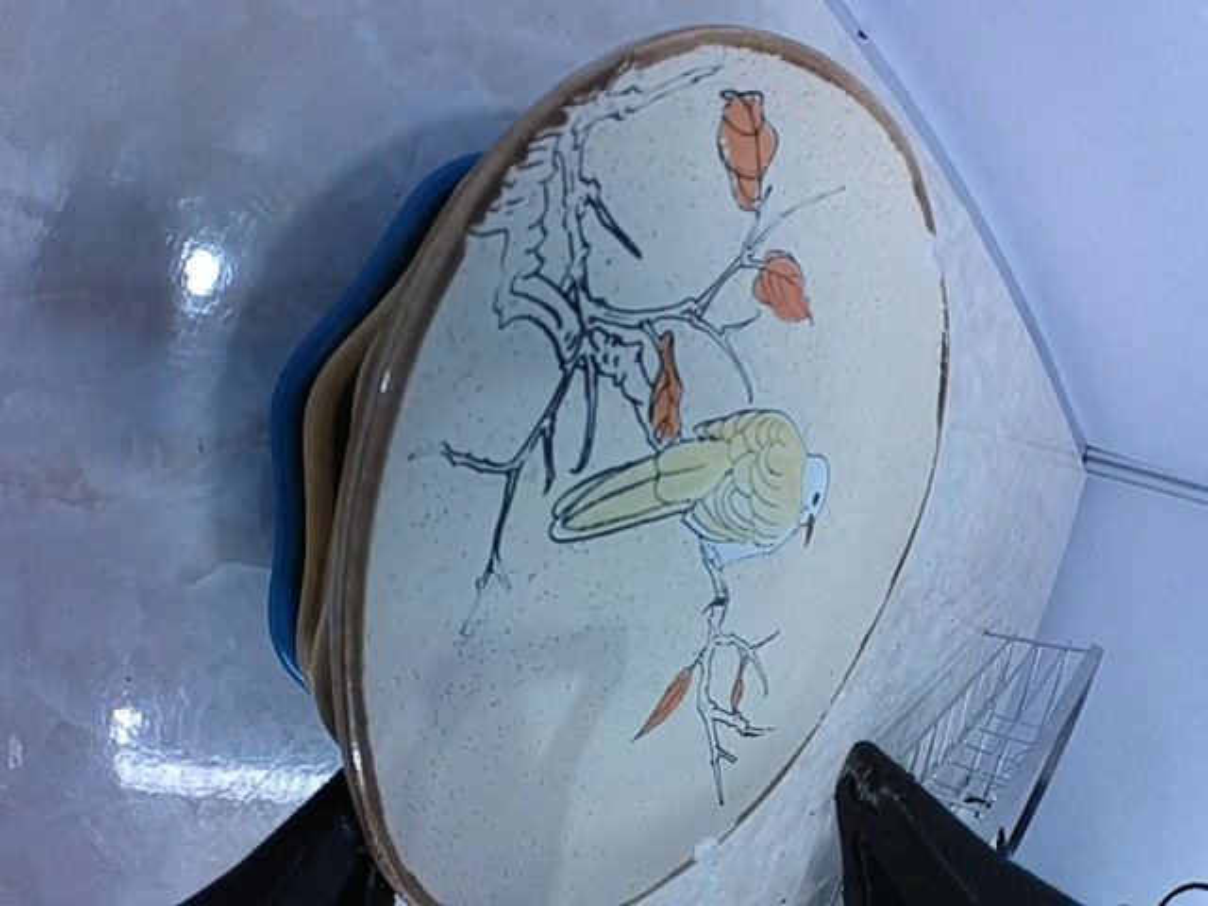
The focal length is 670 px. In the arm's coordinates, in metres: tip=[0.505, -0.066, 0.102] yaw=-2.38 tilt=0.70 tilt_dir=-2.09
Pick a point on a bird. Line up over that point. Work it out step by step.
Bird: pixel (744, 482)
Going straight down, the gripper lands at: (516, 704)
Error right in the image ≈ 0.070 m
Error up in the image ≈ 0.026 m
Image right, in the arm's axes = (cos(yaw), sin(yaw)) = (cos(-2.38), sin(-2.38)) = (-0.724, -0.690)
Image up, in the arm's axes = (-sin(yaw), cos(yaw)) = (0.690, -0.724)
Move = error right × image right + error up × image up = 0.070 × (-0.724, -0.690) + 0.026 × (0.690, -0.724) = (-0.033, -0.067) m
New position = tip + move = (0.505, -0.066) + (-0.033, -0.067) = (0.472, -0.133) m
Distance to move = √((-0.033)² + (-0.067)²) = 0.075 m
Lined up before the move (within 0.02 m)? 0.075 ≥ 0.02, so no
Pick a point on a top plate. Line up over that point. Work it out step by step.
Top plate: pixel (644, 452)
Going straight down, the gripper lands at: (516, 704)
Error right in the image ≈ 0.034 m
Error up in the image ≈ 0.040 m
Image right, in the arm's axes = (cos(yaw), sin(yaw)) = (cos(-2.38), sin(-2.38)) = (-0.724, -0.690)
Image up, in the arm's axes = (-sin(yaw), cos(yaw)) = (0.690, -0.724)
Move = error right × image right + error up × image up = 0.034 × (-0.724, -0.690) + 0.040 × (0.690, -0.724) = (0.003, -0.052) m
New position = tip + move = (0.505, -0.066) + (0.003, -0.052) = (0.508, -0.118) m
Distance to move = √(0.003² + (-0.052)²) = 0.052 m
Lined up before the move (within 0.02 m)? 0.052 ≥ 0.02, so no
